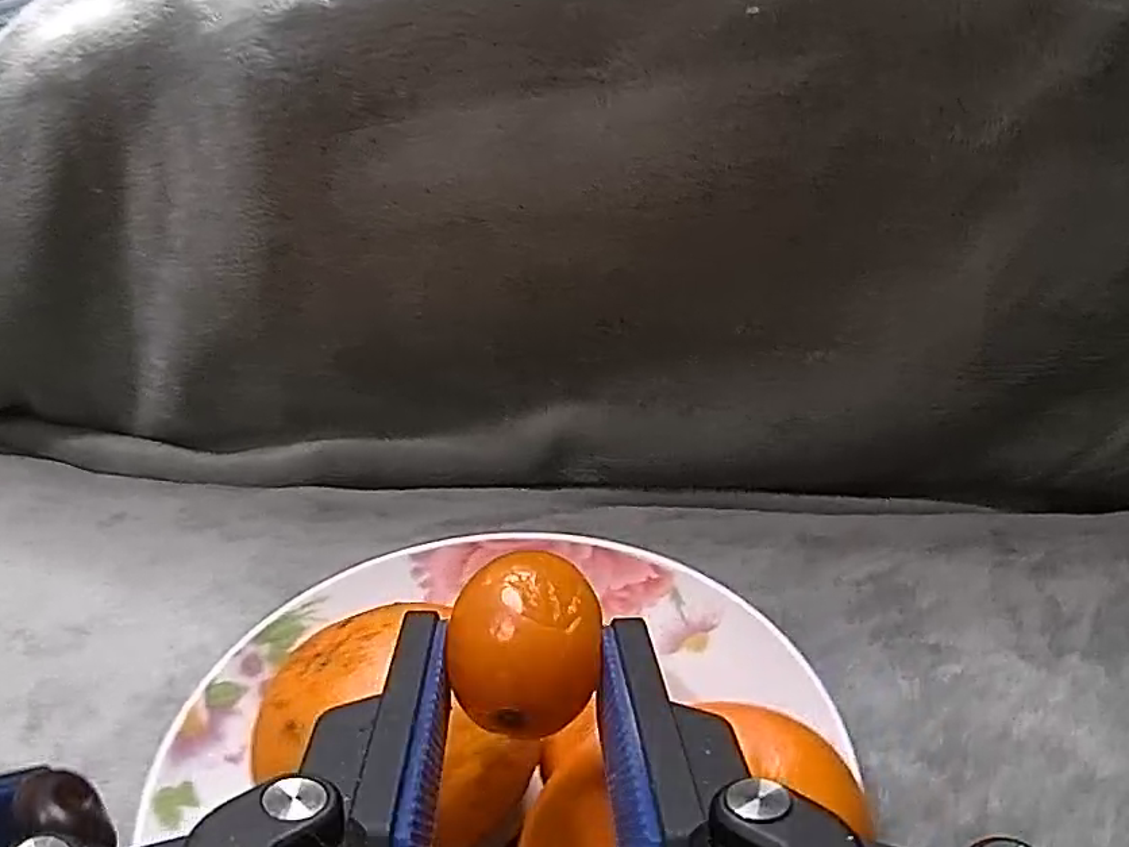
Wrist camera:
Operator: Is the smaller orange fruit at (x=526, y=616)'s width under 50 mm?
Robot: yes
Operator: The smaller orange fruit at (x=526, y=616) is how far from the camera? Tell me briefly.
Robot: Roughly 113 mm from the viewpoint.
